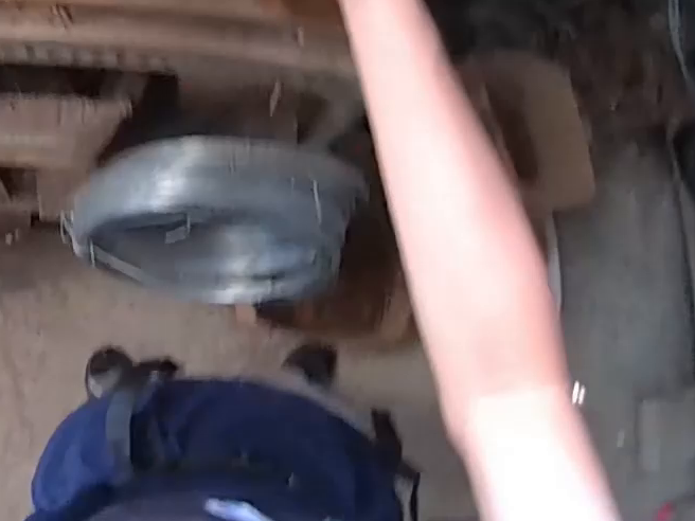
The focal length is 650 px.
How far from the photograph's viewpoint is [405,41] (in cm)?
31.6

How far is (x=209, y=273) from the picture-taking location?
0.96m

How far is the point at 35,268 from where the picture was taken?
52.85 inches

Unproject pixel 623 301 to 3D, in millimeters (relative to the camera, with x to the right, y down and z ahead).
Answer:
(907, 114, 1964)

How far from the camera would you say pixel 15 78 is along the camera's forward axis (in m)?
0.73

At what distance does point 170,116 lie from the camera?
2.562 feet

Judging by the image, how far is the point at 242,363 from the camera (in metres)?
1.52

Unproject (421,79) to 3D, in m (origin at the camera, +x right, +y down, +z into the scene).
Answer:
(0.041, -0.088, 0.317)

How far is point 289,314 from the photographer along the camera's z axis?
58.49 inches

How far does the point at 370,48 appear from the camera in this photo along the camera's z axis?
0.33 m

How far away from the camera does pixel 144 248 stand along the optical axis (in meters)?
0.91
